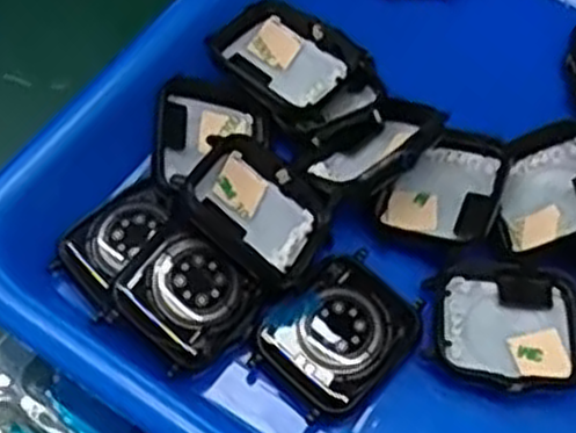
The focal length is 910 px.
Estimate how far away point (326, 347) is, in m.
0.249
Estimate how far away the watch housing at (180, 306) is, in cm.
25.2
